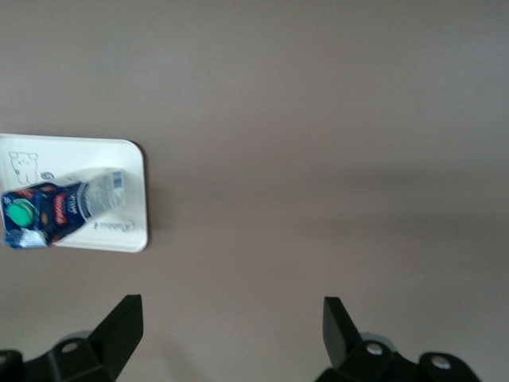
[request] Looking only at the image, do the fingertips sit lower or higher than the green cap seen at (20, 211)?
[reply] In the image, the fingertips appear lower than the green cap seen at (20, 211).
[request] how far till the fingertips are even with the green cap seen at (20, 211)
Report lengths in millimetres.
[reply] It's 234 millimetres.
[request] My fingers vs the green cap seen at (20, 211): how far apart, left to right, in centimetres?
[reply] Around 29.1 centimetres left.
